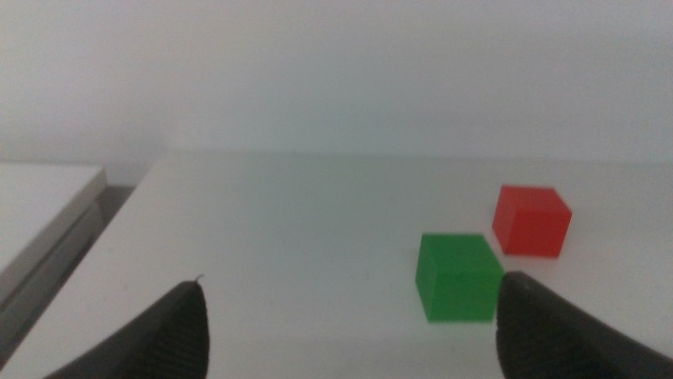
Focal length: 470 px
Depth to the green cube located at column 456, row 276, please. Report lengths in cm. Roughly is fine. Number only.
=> 34
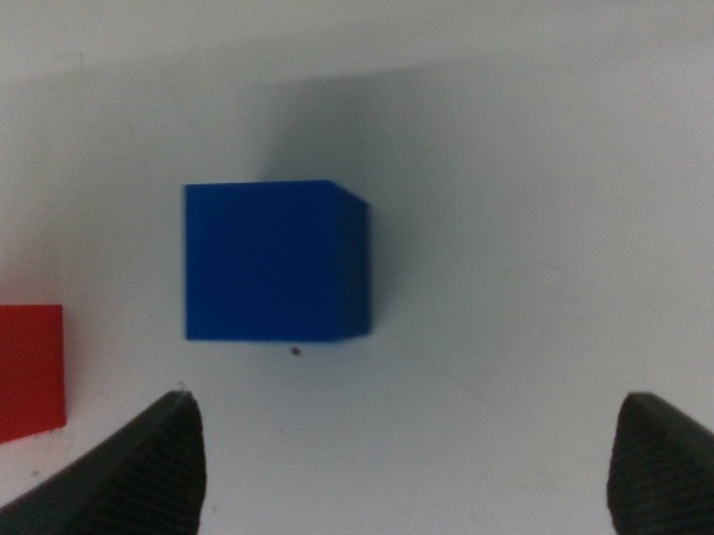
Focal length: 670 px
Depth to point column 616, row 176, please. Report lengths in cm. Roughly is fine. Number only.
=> 24
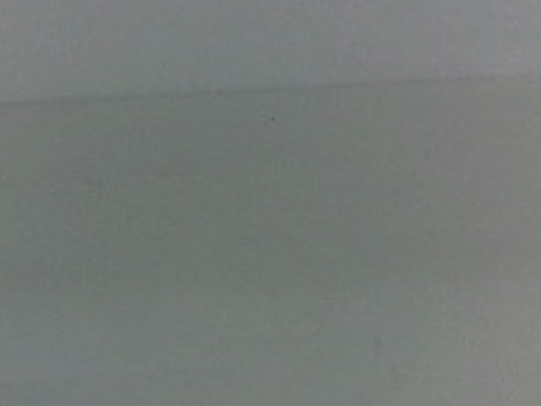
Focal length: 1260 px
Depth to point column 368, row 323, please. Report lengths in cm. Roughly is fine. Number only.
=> 45
